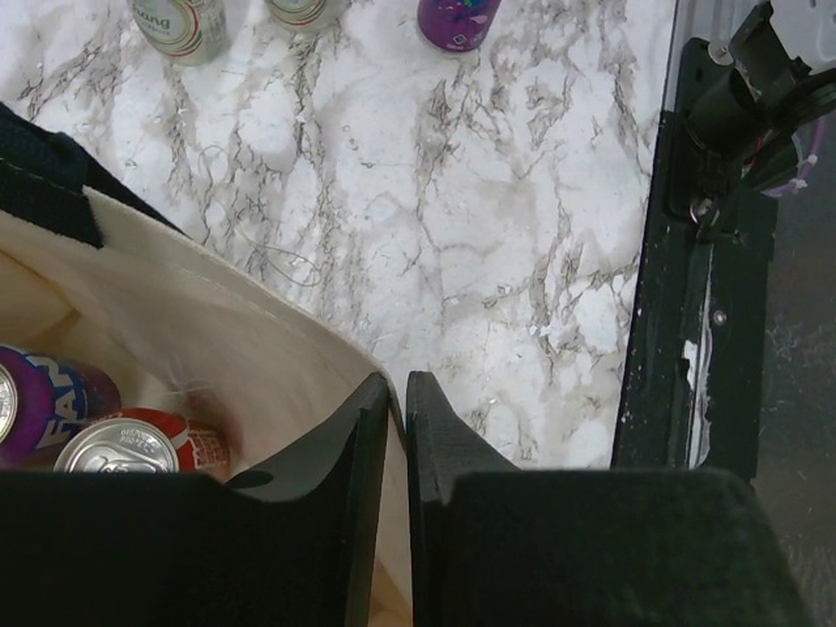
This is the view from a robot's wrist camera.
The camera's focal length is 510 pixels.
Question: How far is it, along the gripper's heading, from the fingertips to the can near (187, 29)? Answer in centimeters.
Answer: Roughly 31.4 cm.

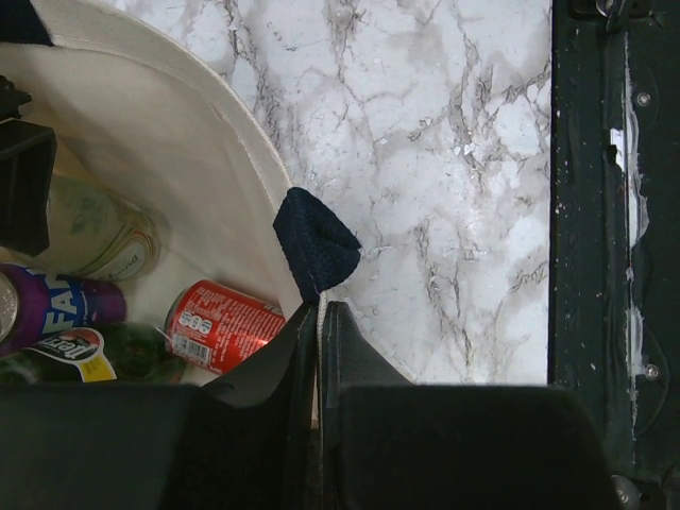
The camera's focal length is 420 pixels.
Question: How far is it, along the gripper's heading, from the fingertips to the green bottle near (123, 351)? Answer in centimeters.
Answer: Roughly 5.0 cm.

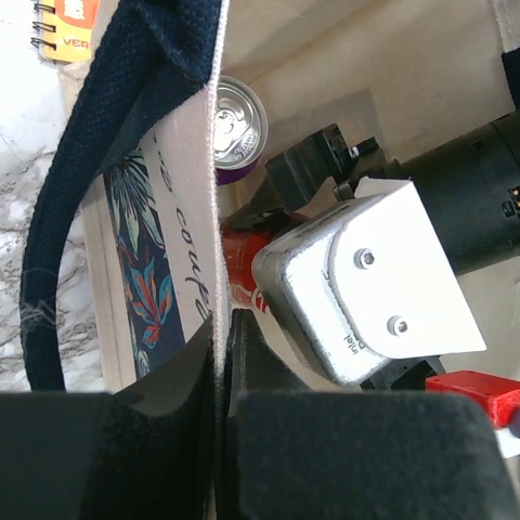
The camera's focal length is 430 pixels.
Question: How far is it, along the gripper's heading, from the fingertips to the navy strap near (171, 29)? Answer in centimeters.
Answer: Roughly 1.6 cm.

